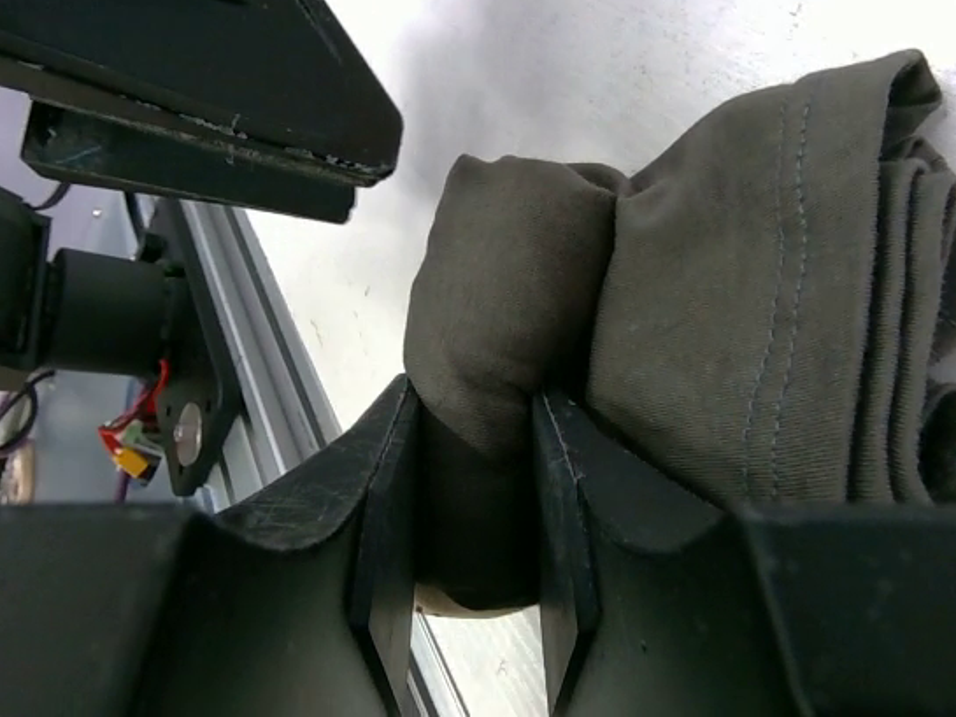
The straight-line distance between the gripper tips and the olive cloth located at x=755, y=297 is 7 cm.
